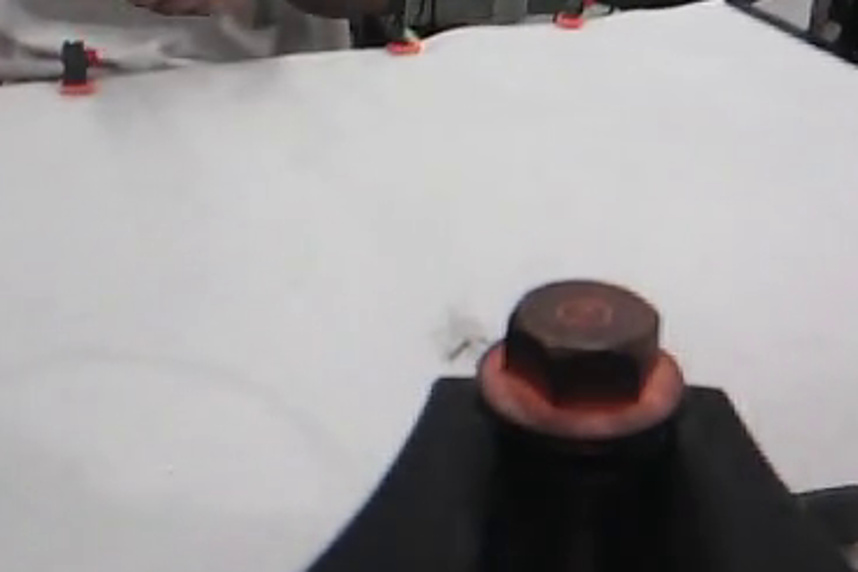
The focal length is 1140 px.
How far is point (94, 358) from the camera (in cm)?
42.7
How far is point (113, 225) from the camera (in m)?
0.52
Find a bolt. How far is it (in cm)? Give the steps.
Position in the image: (584, 337)
Edge pixels: (504, 345), (658, 345)
Span in pixels = 658 − 504 = 154 px
Physical span ≈ 1.5 cm
Distance = focal length × physical span ÷ span in pixels = 1140 × 1.5 ÷ 154 = 11.1 cm
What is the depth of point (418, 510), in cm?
9.7
